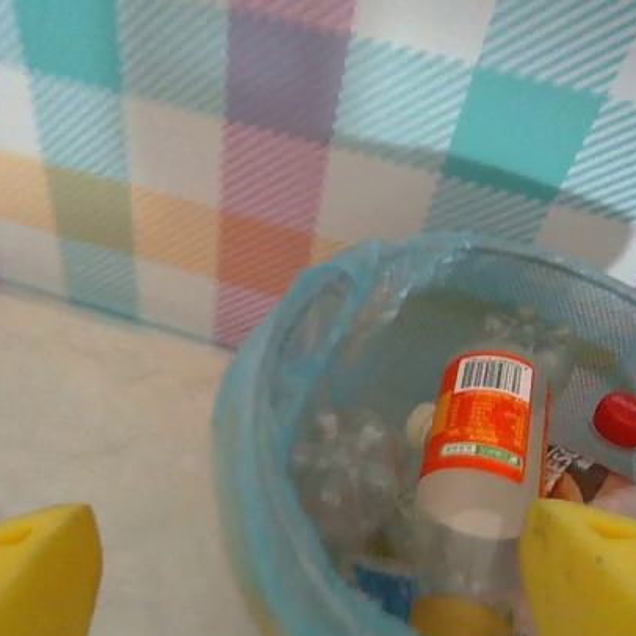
- lateral correction for the bin at <252, 397>: left
- the bin at <252, 397> depth estimate (m): 0.265
